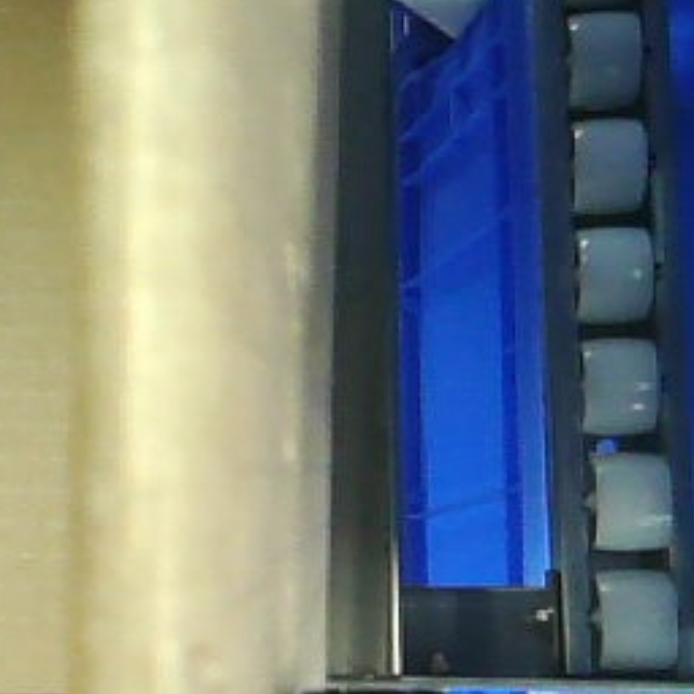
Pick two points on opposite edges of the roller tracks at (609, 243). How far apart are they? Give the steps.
True size ≈ 4.0 cm
Endpoints: (544, 247), (674, 241)
Size in the image = √((674 − 544)² + (247 − 241)²) = 130 px
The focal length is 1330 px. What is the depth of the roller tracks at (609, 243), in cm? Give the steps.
Depth = focal length × true size / size in the image = 1330 × 4.0 / 130 = 40.9 cm
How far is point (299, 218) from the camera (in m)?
0.119
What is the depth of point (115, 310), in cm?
7.4
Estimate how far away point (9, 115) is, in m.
0.319
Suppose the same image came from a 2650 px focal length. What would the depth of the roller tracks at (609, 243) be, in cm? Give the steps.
Depth = focal length × true size / size in the image = 2650 × 4.0 / 130 = 81.5 cm
